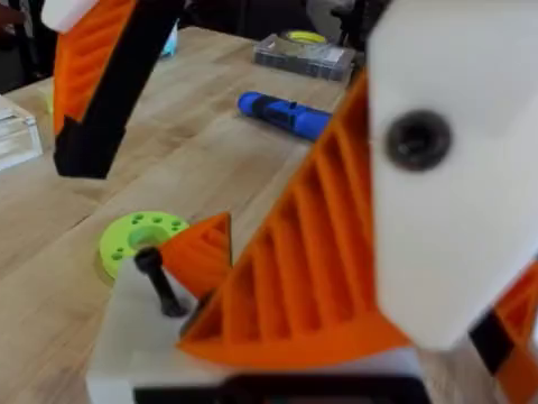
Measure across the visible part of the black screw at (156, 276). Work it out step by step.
Real size ≈ 2.5 cm
Edge pixels: (142, 248), (177, 317)
Size in the image = √((177 − 142)² + (317 − 248)²) = 77 px
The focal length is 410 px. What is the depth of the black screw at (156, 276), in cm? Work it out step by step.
Distance = focal length × real size / size in the image = 410 × 2.5 / 77 = 13.3 cm
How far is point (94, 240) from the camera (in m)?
0.402
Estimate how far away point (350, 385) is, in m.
0.090
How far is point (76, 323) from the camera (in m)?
0.325
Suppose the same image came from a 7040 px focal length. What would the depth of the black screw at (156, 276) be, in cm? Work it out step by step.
Distance = focal length × real size / size in the image = 7040 × 2.5 / 77 = 228.6 cm
